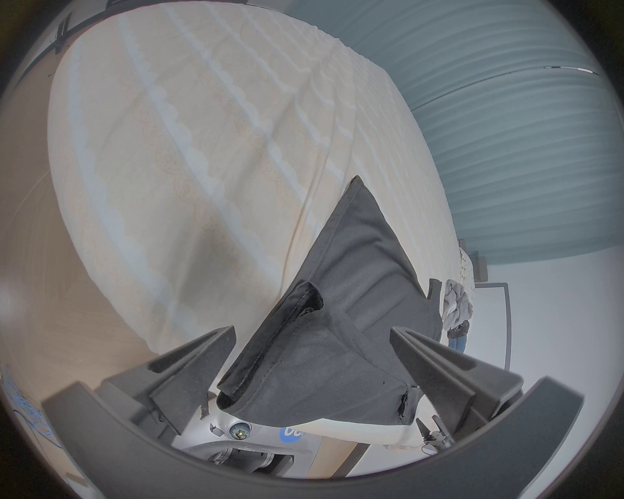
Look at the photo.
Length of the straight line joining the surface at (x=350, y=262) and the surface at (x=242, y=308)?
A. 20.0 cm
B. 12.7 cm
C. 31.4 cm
B
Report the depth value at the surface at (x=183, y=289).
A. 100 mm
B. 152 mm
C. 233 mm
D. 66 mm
A
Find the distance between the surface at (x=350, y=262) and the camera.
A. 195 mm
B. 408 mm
A
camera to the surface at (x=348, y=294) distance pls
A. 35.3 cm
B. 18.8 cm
B
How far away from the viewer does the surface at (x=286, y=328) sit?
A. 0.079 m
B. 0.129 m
B
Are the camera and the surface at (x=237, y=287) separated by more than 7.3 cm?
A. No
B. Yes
B
